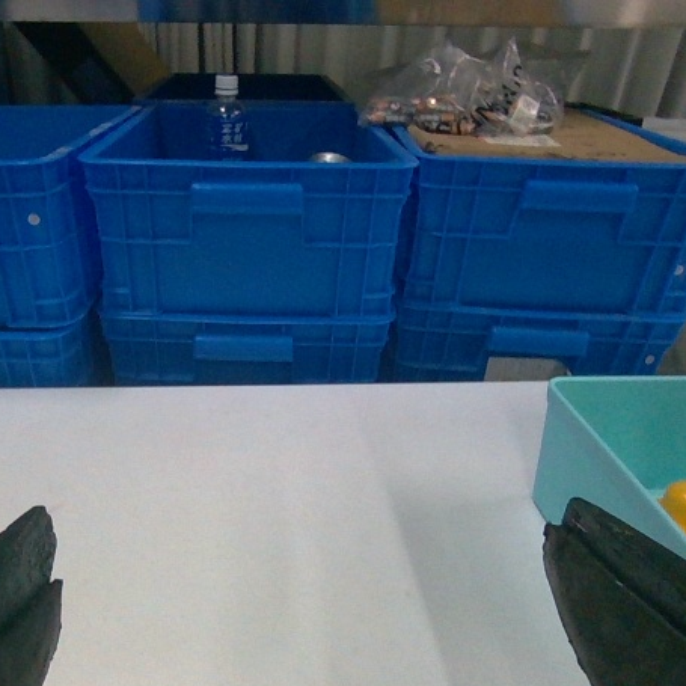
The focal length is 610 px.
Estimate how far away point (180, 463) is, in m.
0.51
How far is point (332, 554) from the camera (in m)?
0.42
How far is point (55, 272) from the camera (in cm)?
57.0
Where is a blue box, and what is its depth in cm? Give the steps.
Pixel: (276, 232)
Opposite edges: (97, 209), (400, 209)
Size in the image = 400 - 97 = 303 px
Real size ≈ 28.8 cm
Depth = focal length * real size / size in the image = 610 * 28.8 / 303 = 58.0 cm
